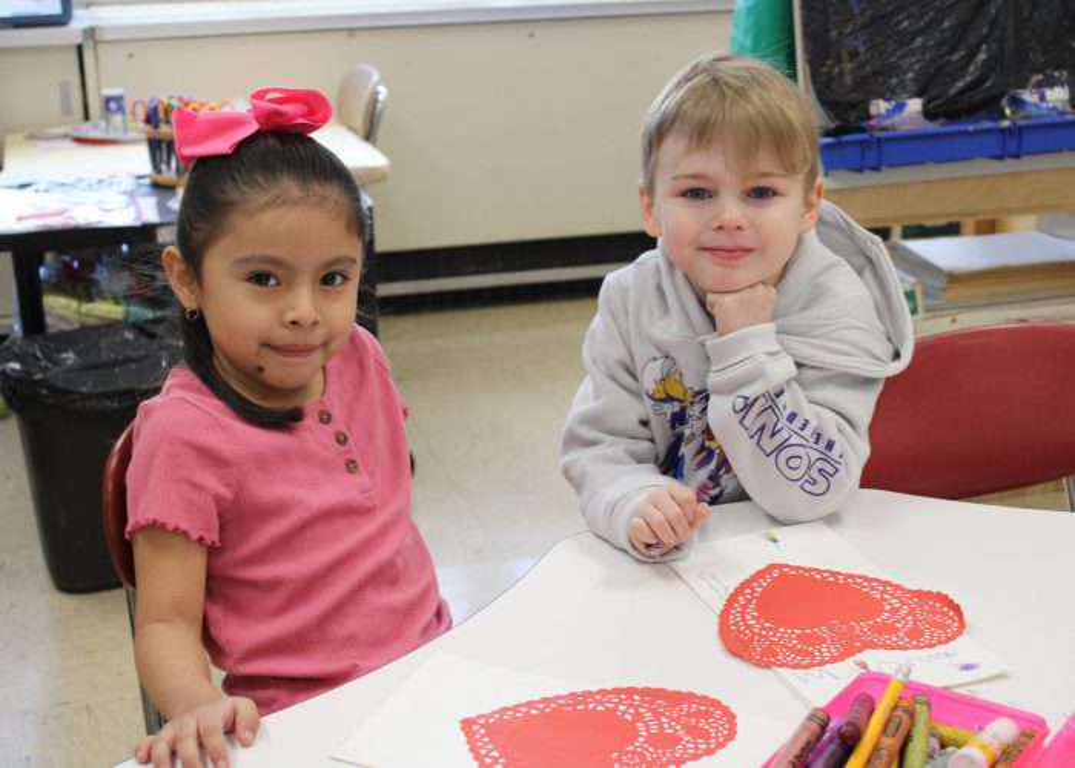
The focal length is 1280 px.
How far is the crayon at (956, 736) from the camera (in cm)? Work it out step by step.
Endpoints: (931, 724), (975, 734)
Real size ~ 2.9 cm
Apparent size = sqrt((975 - 931)**2 + (734 - 724)**2) = 45 px
Distance from the camera = focal length * real size / apparent size = 1280 * 2.9 / 45 = 82.5 cm
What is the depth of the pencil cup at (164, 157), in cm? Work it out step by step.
Endpoints: (162, 127), (169, 188)
Real size ~ 13.1 cm
Apparent size = sqrt((169 - 162)**2 + (188 - 127)**2) = 61 px
Distance from the camera = focal length * real size / apparent size = 1280 * 13.1 / 61 = 274.9 cm
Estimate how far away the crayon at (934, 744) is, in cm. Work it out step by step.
Endpoints: (931, 727), (930, 762)
Real size ~ 2.2 cm
Apparent size = sqrt((931 - 930)**2 + (762 - 727)**2) = 35 px
Distance from the camera = focal length * real size / apparent size = 1280 * 2.2 / 35 = 80.5 cm
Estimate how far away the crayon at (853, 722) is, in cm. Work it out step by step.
Endpoints: (870, 695), (841, 744)
Real size ~ 3.5 cm
Apparent size = sqrt((870 - 841)**2 + (744 - 695)**2) = 57 px
Distance from the camera = focal length * real size / apparent size = 1280 * 3.5 / 57 = 78.6 cm
